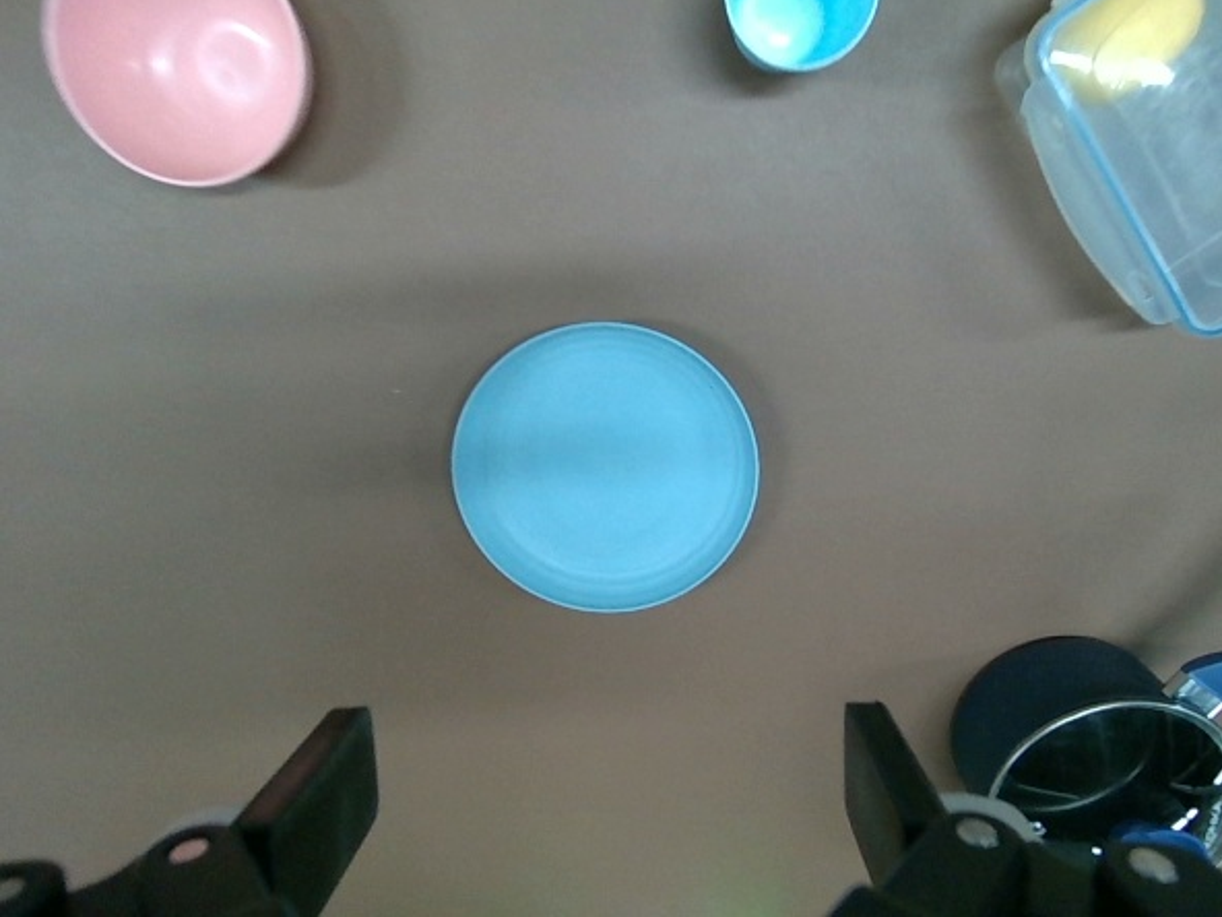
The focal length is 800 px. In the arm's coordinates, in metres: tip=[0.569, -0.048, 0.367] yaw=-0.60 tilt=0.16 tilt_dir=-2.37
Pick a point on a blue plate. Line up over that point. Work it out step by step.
Blue plate: at (603, 463)
Going straight down, the gripper lands at: (660, 364)
Gap right in the image ≈ -0.039 m
Gap up in the image ≈ -0.068 m
Image right, in the arm's axes = (cos(yaw), sin(yaw)) = (cos(-0.60), sin(-0.60)) = (0.825, -0.565)
Image up, in the arm's axes = (-sin(yaw), cos(yaw)) = (0.565, 0.825)
Move = gap right × image right + gap up × image up = -0.039 × (0.825, -0.565) + (-0.068) × (0.565, 0.825) = (-0.071, -0.034) m
Goal = tip + move = (0.569, -0.048) + (-0.071, -0.034) = (0.498, -0.082) m
Distance to move = √((-0.071)² + (-0.034)²) = 0.079 m
Lined up already (within 0.02 m)? 0.079 ≥ 0.02, so no
